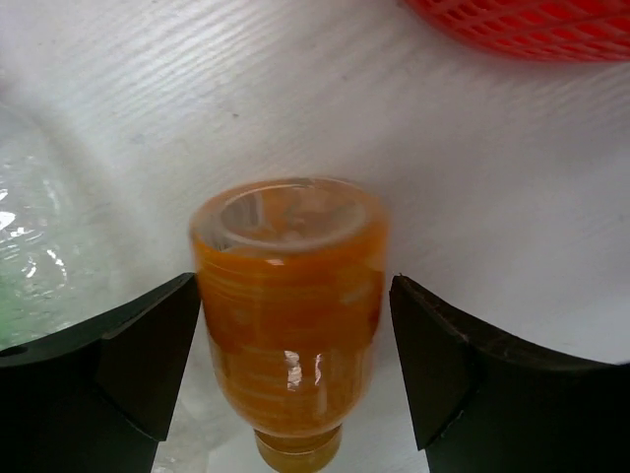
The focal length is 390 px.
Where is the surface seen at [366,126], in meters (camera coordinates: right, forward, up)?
(0.024, 0.157, 0.046)

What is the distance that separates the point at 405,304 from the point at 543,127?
102 mm

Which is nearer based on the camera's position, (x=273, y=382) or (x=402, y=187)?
(x=273, y=382)

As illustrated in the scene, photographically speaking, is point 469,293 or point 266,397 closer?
point 266,397

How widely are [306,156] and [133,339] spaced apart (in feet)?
0.320

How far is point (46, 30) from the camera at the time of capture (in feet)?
0.461

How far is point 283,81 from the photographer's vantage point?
0.493 feet

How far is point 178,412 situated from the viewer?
194 millimetres

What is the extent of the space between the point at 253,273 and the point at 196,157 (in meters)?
0.071

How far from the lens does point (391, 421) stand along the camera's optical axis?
203 mm

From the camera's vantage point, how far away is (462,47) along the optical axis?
0.150m

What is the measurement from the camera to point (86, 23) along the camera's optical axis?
0.461 feet

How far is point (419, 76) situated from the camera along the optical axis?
0.152 metres

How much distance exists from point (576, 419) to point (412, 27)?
0.142 m

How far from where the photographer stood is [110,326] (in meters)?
0.092

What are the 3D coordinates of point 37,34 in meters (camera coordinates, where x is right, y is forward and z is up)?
(-0.099, 0.141, 0.076)

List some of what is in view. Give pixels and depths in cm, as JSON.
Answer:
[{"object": "orange bottle", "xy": [287, 315], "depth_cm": 11.4}]
